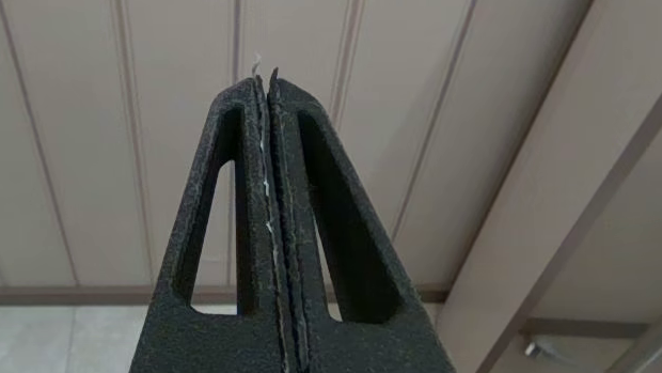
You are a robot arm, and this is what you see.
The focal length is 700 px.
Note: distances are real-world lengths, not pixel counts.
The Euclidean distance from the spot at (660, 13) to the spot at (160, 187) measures 23 inches.
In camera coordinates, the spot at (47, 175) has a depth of 34 inches.
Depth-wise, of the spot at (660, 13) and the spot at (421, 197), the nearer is the spot at (660, 13).
